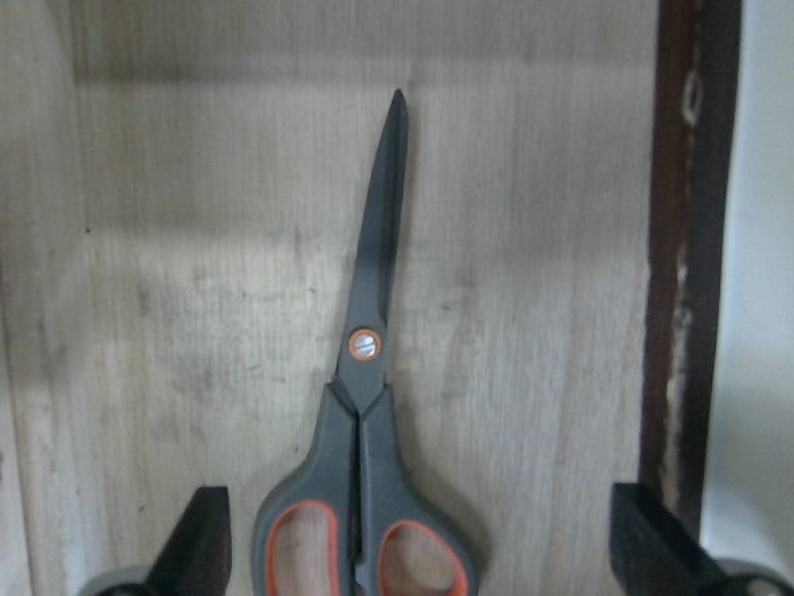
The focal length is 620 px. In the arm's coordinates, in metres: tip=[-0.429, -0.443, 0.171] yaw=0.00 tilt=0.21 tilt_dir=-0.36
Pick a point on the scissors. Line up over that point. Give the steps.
Scissors: at (352, 475)
Spot straight below the gripper: (379, 426)
Error right in the picture ≈ -0.009 m
Error up in the picture ≈ -0.017 m
Picture right, in the arm's axes = (cos(yaw), sin(yaw)) = (cos(0.00), sin(0.00)) = (1.000, 0.000)
Picture up, in the arm's axes = (-sin(yaw), cos(yaw)) = (0.000, 1.000)
Move = error right · picture right + error up · picture up = -0.009 · (1.000, 0.000) + (-0.017) · (0.000, 1.000) = (-0.009, -0.017) m
New position = tip + move = (-0.429, -0.443) + (-0.009, -0.017) = (-0.438, -0.460) m
Distance to move = √((-0.009)² + (-0.017)²) = 0.019 m
Lined up before the move (within 0.02 m)? 0.019 < 0.02, so yes
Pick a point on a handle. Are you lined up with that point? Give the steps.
Handle: at (321, 482)
Spot straight below the gripper: (379, 426)
Error right in the picture ≈ -0.020 m
Error up in the picture ≈ -0.018 m
Picture right, in the arm's axes = (cos(yaw), sin(yaw)) = (cos(0.00), sin(0.00)) = (1.000, 0.000)
Picture up, in the arm's axes = (-sin(yaw), cos(yaw)) = (0.000, 1.000)
Move = error right · picture right + error up · picture up = -0.020 · (1.000, 0.000) + (-0.018) · (0.000, 1.000) = (-0.020, -0.018) m
New position = tip + move = (-0.429, -0.443) + (-0.020, -0.018) = (-0.449, -0.461) m
Distance to move = √((-0.020)² + (-0.018)²) = 0.027 m
Lined up (within 0.02 m)? 0.027 ≥ 0.02, so no
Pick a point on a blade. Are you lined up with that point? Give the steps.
Blade: at (360, 377)
Spot straight below the gripper: (379, 426)
Error right in the picture ≈ -0.006 m
Error up in the picture ≈ 0.017 m
Picture right, in the arm's axes = (cos(yaw), sin(yaw)) = (cos(0.00), sin(0.00)) = (1.000, 0.000)
Picture up, in the arm's axes = (-sin(yaw), cos(yaw)) = (0.000, 1.000)
Move = error right · picture right + error up · picture up = -0.006 · (1.000, 0.000) + 0.017 · (0.000, 1.000) = (-0.006, 0.017) m
New position = tip + move = (-0.429, -0.443) + (-0.006, 0.017) = (-0.435, -0.426) m
Distance to move = √((-0.006)² + 0.017²) = 0.018 m
Lined up (within 0.02 m)? 0.018 < 0.02, so yes
